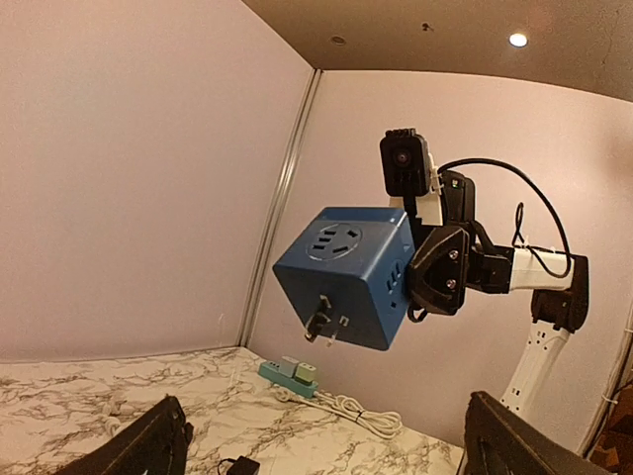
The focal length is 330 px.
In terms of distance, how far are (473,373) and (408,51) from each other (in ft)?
7.675

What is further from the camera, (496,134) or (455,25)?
(455,25)

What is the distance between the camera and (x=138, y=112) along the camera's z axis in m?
0.602

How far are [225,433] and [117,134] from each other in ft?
2.032

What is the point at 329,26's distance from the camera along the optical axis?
7.098ft

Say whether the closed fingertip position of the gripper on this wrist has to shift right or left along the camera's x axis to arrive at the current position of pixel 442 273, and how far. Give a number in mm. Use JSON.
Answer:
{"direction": "right", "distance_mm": 91}

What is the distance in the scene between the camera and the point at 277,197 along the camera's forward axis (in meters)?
1.030

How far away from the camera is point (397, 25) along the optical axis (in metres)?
1.947

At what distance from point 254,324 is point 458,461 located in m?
0.719

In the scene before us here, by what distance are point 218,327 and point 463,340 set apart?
67.6 cm

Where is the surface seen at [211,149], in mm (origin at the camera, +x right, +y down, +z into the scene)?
(-283, -238, 794)

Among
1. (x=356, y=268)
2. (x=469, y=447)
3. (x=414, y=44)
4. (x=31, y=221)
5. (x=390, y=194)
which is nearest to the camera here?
(x=469, y=447)

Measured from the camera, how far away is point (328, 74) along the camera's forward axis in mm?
1030

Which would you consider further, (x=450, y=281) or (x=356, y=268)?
(x=450, y=281)

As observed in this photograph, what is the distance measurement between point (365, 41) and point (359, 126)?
1.770m

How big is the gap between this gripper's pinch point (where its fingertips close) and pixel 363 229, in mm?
110

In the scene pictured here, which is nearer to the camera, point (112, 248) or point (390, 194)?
point (390, 194)

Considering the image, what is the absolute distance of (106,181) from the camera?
580mm

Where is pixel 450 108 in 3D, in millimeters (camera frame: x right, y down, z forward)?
(344, -365, 807)

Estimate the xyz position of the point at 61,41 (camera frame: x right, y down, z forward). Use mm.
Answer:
(-488, -379, 412)

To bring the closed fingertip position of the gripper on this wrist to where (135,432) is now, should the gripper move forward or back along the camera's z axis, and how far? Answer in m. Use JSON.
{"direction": "back", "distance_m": 0.025}

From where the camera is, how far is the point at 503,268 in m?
0.333

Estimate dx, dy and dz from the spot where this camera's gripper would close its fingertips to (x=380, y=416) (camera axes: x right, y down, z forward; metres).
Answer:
(0.130, 0.338, 0.593)

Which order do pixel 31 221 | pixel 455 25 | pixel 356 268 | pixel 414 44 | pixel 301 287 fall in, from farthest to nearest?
pixel 414 44 > pixel 455 25 > pixel 31 221 > pixel 301 287 > pixel 356 268

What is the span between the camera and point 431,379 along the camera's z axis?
741mm

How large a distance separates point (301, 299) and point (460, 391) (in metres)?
0.696

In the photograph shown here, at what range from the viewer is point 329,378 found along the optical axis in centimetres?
87.6
